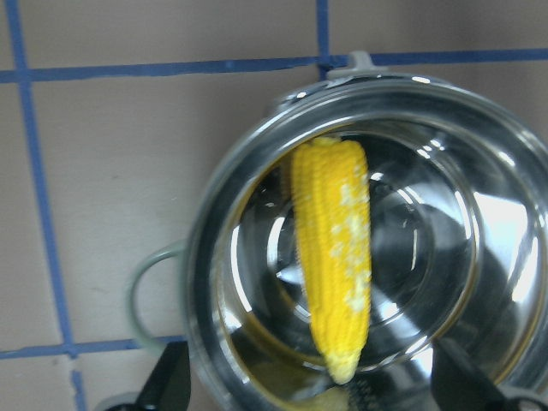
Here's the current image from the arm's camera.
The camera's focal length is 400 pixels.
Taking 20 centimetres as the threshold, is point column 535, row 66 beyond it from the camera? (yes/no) yes
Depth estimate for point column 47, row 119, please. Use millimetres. Depth: 345 millimetres.
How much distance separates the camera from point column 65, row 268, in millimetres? Close to 370 millimetres.
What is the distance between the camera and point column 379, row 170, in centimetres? I'd estimate 31.8 centimetres.
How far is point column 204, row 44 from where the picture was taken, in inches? Point column 204, row 44 sits about 13.4 inches away.
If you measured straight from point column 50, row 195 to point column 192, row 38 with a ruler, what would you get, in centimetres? About 18.9 centimetres, straight-line.
